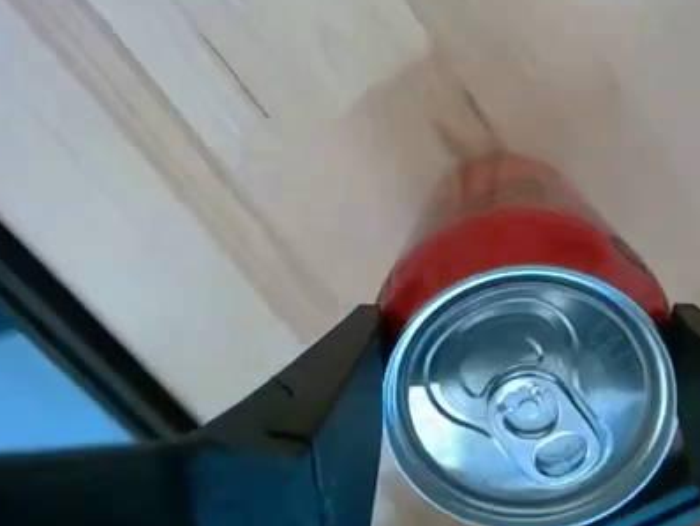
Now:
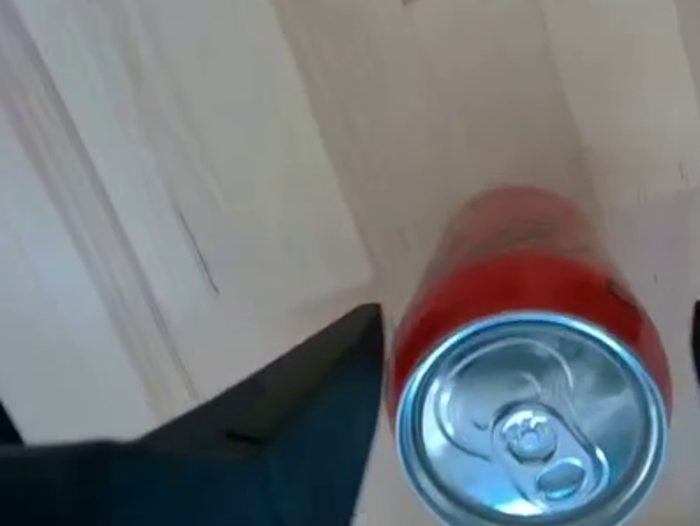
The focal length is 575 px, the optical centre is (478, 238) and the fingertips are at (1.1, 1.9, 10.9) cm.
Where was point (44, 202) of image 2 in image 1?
[56, 68]
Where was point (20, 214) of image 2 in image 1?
[37, 91]
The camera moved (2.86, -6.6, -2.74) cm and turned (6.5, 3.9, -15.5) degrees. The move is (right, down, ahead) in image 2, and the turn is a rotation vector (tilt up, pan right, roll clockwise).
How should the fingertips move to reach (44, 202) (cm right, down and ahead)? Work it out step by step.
In image 1: (56, 68)
Lens distortion: small
Without the rotation = (56, 68) rotated by (-6.5, -3.9, 15.5) degrees = (65, 18)
Disparity in y = 18 - 202 = -184 px
Pixels from centre = 18 - 238 = -220 px
Depth = (focal length * move down - pixels from centre * move ahead) / disparity = (575 * (-6.6) - (-220) * (-2.74)) / (-184) = (-3795 - 602.8) / (-184) = -4397.8 / (-184) = 23.9 cm
Right of the camera: about -18.3 cm
Down from the camera: about -1.5 cm
From the fingertips = (right, down, depth) - fingertips = (-18.3, -1.5, 23.9) - (1.1, 1.9, 10.9) = (-19.4, -3.4, 13.0) cm
Would closing now pinch that exact spot? no
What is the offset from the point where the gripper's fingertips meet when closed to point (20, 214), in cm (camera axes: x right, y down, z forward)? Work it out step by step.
In image 1: (37, 91)
Lens distortion: small
Without the rotation = (37, 91) rotated by (-6.5, -3.9, 15.5) degrees = (38, 33)
Disparity in y = 33 - 214 = -181 px
Pixels from centre = 33 - 238 = -205 px
Depth = (focal length * move down - pixels from centre * move ahead) / disparity = (575 * (-6.6) - (-205) * (-2.74)) / (-181) = (-3795 - 561.7) / (-181) = -4356.7 / (-181) = 24.1 cm
Right of the camera: about -19.5 cm
Down from the camera: about -1.0 cm
From the fingertips = (right, down, depth) - fingertips = (-19.5, -1.0, 24.1) - (1.1, 1.9, 10.9) = (-20.6, -2.9, 13.2) cm
Would closing now pinch that exact spot? no
